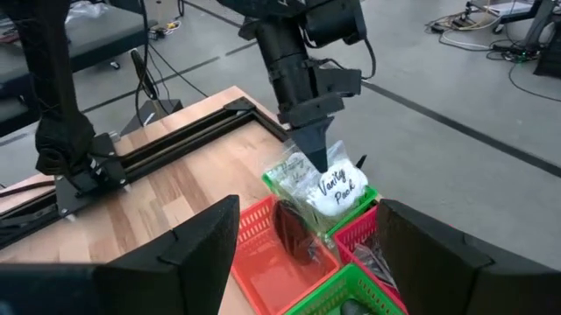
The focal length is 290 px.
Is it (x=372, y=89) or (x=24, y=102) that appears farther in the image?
(x=372, y=89)

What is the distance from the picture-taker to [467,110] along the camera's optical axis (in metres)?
1.86

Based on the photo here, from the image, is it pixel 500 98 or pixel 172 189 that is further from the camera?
pixel 500 98

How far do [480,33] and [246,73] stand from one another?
212.3cm

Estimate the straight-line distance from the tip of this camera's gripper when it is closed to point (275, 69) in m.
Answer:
0.27

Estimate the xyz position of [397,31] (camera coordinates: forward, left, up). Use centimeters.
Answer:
(282.8, -117.3, 127.1)

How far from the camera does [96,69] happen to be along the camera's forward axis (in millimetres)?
3033

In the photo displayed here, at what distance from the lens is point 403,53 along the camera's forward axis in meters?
2.50

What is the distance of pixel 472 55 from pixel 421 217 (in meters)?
2.87

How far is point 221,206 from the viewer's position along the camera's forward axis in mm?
92

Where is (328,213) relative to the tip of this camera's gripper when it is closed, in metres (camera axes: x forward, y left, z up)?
(0.298, -0.058, -0.061)

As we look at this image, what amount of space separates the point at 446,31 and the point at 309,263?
9.860ft

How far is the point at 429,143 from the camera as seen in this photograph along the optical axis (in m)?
1.70

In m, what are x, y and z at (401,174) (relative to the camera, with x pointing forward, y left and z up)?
(1.563, -0.670, -0.089)

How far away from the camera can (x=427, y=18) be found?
292.3 centimetres

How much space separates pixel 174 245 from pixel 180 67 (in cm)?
314.4

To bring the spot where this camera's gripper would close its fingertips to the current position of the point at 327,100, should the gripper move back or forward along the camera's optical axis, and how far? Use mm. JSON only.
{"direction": "forward", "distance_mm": 187}

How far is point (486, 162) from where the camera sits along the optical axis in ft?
5.08

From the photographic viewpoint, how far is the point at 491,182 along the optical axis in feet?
4.76

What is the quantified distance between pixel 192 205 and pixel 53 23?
1.075ft

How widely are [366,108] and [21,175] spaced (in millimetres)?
2389

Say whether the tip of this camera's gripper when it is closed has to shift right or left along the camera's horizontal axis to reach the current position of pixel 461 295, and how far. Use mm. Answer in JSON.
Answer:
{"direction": "right", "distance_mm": 29}

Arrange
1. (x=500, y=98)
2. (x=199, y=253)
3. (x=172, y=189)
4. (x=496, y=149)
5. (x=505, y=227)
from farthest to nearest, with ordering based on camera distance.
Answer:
(x=500, y=98)
(x=496, y=149)
(x=505, y=227)
(x=172, y=189)
(x=199, y=253)

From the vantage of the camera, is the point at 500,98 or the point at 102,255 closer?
the point at 102,255

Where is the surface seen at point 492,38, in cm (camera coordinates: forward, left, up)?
(240.0, -180.8, 102.3)

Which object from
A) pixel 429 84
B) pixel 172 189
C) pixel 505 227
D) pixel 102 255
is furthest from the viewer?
pixel 429 84

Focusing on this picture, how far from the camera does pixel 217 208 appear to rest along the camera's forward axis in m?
0.09
